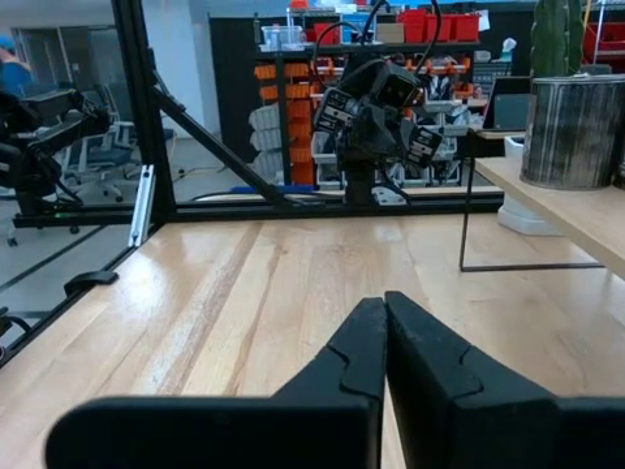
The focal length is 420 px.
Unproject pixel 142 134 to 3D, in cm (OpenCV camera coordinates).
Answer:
(-28.5, -16.8, 73.4)

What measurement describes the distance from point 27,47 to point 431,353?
5430 mm

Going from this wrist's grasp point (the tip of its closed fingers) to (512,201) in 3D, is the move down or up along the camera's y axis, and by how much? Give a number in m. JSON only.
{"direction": "up", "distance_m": 0.074}

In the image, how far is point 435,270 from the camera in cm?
55.2

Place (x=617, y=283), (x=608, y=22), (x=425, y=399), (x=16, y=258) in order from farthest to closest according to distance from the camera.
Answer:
(x=608, y=22) → (x=16, y=258) → (x=617, y=283) → (x=425, y=399)

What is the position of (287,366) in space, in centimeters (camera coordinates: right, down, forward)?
(-2.2, 12.1, 38.8)

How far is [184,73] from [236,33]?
1.003 meters

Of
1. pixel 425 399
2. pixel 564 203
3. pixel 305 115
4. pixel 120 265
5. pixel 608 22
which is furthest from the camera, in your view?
pixel 608 22

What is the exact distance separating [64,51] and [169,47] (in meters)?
1.015

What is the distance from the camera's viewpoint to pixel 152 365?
40.3 centimetres

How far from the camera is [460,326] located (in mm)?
429

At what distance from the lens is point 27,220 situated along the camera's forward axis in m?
0.822

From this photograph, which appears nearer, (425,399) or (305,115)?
(425,399)

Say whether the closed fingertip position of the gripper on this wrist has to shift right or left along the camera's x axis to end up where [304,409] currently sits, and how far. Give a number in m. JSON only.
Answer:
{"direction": "left", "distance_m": 0.019}

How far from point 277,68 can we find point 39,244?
2163 millimetres

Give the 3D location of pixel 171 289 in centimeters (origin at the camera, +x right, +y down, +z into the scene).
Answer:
(-17.8, 7.0, 54.9)

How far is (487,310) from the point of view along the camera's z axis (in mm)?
452

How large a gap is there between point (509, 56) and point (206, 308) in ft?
15.439

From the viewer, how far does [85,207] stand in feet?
2.759

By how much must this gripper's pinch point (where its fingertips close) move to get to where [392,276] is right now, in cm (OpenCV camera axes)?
(8.6, 3.6, 43.5)

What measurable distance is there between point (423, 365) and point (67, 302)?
22.28 inches

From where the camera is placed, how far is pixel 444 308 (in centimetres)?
46.3

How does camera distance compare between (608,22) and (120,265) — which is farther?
(608,22)

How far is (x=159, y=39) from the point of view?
470.5cm

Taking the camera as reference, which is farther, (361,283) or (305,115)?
(305,115)

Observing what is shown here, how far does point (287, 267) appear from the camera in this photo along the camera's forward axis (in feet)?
1.934

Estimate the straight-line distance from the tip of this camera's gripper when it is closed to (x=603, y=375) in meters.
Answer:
0.346
